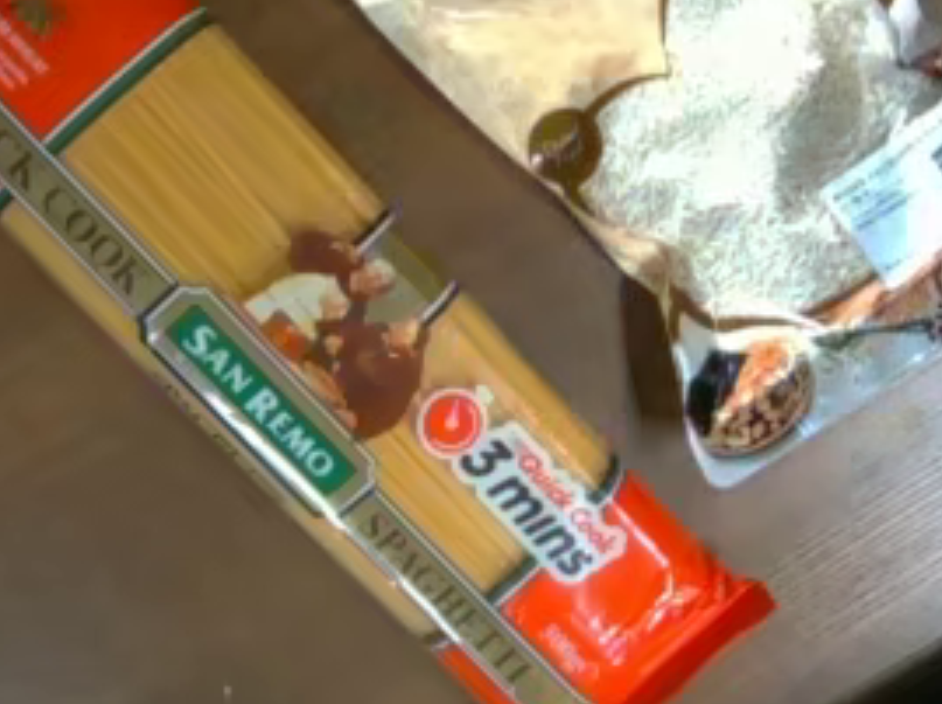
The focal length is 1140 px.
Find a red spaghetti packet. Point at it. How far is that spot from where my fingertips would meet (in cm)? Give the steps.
Where the fingertips would meet: pixel (502, 675), depth ≈ 9.5 cm
Red spaghetti packet: pixel (572, 642), depth ≈ 34.4 cm
Ahead = object depth − fingertip depth = 34.4 − 9.5 = 24.9 cm
Right of the fingertips ≈ 2.1 cm
Down from the fingertips ≈ 8.2 cm
Total distance = √(ahead² + right² + down²) = √(24.9² + 2.1² + 8.2²) = 26.3 cm
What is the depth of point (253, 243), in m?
0.318
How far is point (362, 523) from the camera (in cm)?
33.3
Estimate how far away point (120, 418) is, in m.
0.355
